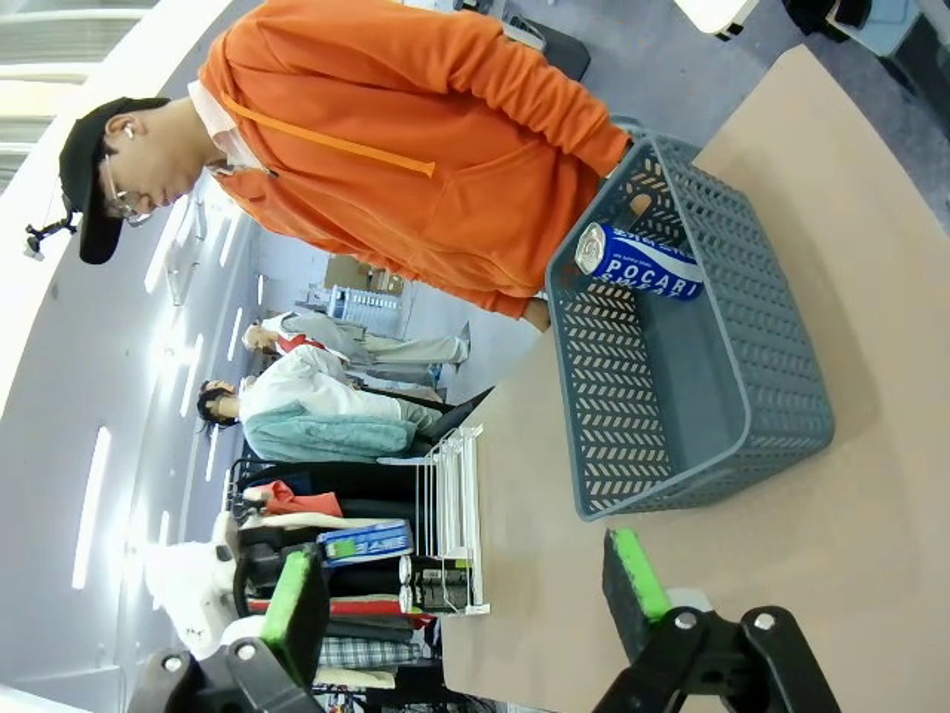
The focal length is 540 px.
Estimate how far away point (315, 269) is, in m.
5.478
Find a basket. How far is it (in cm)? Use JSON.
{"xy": [693, 400], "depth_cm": 52.7}
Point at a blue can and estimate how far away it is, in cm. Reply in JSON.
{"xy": [615, 256], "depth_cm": 48.9}
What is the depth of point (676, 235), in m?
0.566
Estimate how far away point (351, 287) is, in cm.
504.9
